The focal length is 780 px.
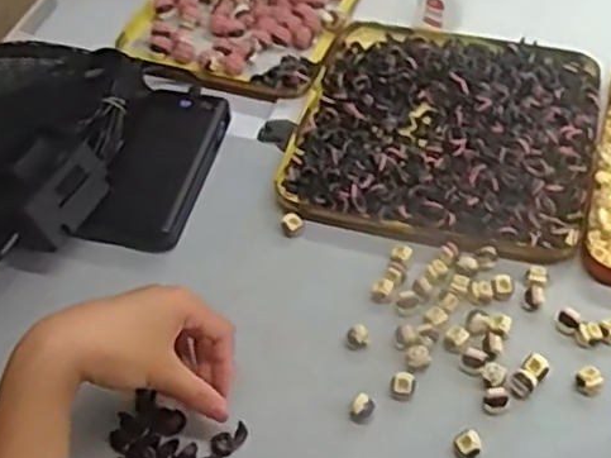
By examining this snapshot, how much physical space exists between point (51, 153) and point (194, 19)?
0.250 m

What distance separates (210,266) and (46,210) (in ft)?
0.412

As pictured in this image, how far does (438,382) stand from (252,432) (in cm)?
12.7

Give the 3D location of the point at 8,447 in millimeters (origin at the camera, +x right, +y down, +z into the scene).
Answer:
(-156, 115, 416)

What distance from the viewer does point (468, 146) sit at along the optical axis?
0.633 m

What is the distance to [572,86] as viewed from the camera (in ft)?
2.232

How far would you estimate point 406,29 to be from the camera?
29.56 inches

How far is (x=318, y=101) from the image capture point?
68.6 cm

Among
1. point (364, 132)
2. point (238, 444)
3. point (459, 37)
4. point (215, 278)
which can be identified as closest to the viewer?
point (238, 444)

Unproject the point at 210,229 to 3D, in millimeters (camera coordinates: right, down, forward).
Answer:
(-75, 1, 619)

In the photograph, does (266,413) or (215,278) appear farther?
(215,278)

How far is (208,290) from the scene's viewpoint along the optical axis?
587 mm

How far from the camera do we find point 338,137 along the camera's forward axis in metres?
0.656

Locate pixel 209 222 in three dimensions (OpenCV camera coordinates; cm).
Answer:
(-7.6, -0.5, 62.3)

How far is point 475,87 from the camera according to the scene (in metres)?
0.667

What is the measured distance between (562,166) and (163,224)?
31.6 cm

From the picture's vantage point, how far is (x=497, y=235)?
0.584 meters

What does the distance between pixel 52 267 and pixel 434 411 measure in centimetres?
30.6

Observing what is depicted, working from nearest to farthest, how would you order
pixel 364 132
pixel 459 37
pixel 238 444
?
pixel 238 444 → pixel 364 132 → pixel 459 37

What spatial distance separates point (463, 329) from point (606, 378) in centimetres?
9.8

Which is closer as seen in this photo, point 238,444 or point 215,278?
point 238,444

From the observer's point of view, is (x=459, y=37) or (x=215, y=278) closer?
(x=215, y=278)

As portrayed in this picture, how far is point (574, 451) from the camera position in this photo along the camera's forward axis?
485 millimetres
